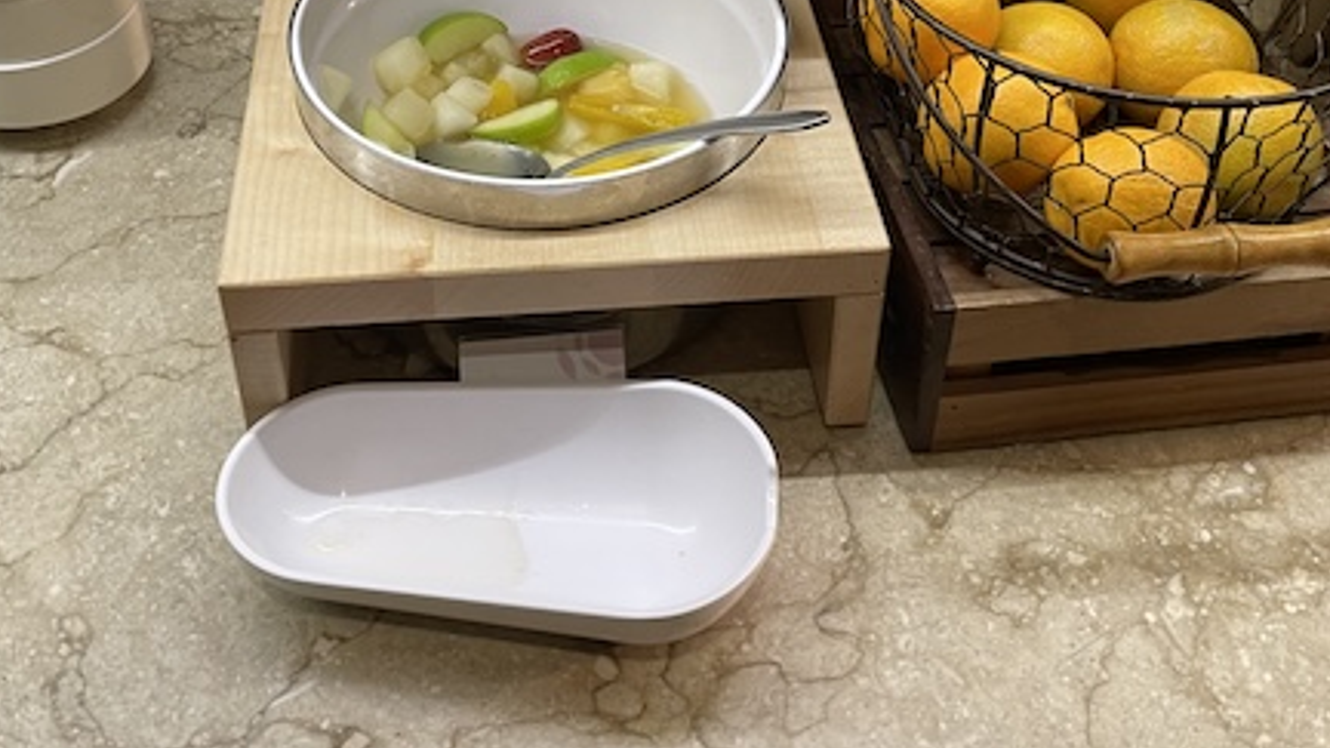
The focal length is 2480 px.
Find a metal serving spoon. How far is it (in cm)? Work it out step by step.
Position in the image: (651, 140)
Edge pixels: (420, 158), (826, 118)
Apparent size = sqrt((826 - 420)^2 + (158 - 118)^2) = 408 px
True size: about 16.3 cm
Distance = focal length * true size / apparent size = 2480 * 16.3 / 408 = 99.1 cm
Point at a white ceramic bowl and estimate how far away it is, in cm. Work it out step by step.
Position in the image: (512, 503)
Edge pixels: (217, 490), (777, 515)
Apparent size = sqrt((777 - 217)^2 + (515 - 490)^2) = 561 px
True size: about 21.4 cm
Distance = focal length * true size / apparent size = 2480 * 21.4 / 561 = 94.6 cm
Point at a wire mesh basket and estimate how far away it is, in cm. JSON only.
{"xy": [1128, 133], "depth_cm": 92.9}
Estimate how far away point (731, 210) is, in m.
0.950
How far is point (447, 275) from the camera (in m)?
0.925
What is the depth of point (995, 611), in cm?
92.4
